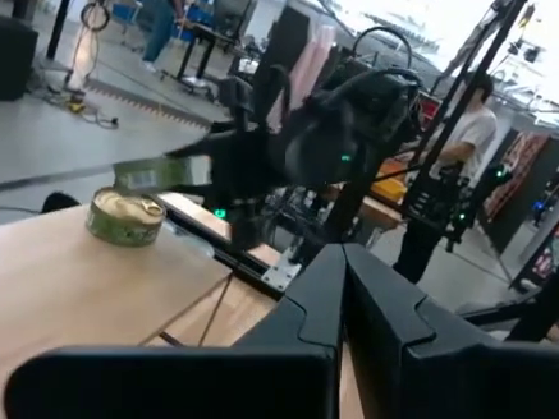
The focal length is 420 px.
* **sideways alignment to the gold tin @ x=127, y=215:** 0.216m left
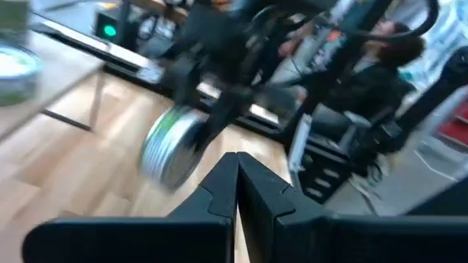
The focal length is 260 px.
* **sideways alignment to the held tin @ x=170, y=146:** 0.052m left
